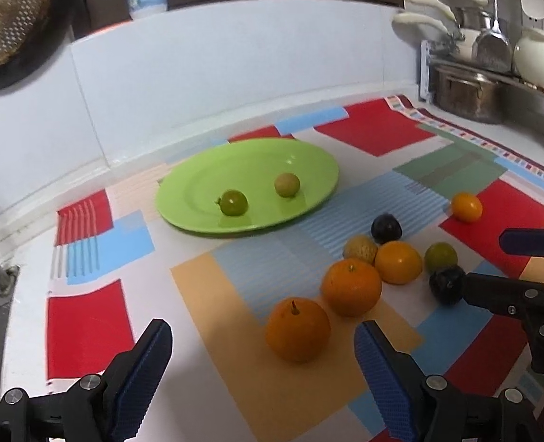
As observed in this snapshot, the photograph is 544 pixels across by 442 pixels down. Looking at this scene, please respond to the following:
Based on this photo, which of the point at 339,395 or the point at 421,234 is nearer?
the point at 339,395

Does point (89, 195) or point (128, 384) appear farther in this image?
point (89, 195)

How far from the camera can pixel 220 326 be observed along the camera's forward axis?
0.201 meters

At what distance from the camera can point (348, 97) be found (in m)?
0.538

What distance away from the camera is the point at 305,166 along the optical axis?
36.2 cm

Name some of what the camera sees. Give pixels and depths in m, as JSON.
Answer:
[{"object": "stemmed orange", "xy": [297, 329], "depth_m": 0.158}]

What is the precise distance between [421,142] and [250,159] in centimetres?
28.0

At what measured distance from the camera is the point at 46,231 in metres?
0.355

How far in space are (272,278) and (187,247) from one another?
9.6 cm

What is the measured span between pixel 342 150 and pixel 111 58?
362 mm

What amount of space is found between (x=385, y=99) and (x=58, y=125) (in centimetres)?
61.7

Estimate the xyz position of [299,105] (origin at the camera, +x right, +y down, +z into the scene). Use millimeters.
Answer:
(49, -208, 497)

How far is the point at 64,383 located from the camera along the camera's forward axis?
0.496 feet

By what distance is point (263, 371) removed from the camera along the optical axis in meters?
0.169

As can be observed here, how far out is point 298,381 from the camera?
6.30 inches

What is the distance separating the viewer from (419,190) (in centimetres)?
31.4

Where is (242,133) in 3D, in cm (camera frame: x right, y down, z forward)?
(-4.7, -14.4, 46.7)
